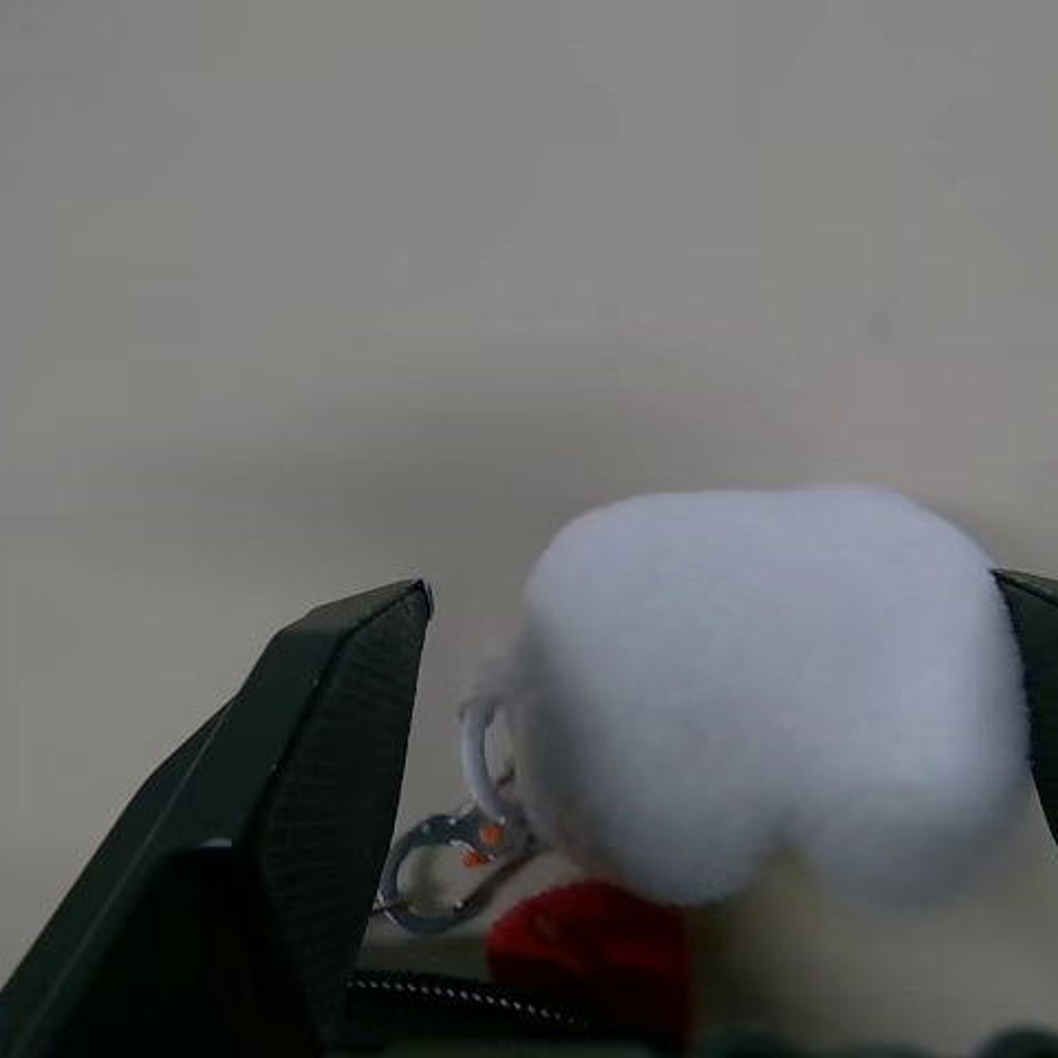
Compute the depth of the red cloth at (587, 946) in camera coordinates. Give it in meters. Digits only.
0.089
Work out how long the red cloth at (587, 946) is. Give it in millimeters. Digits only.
22
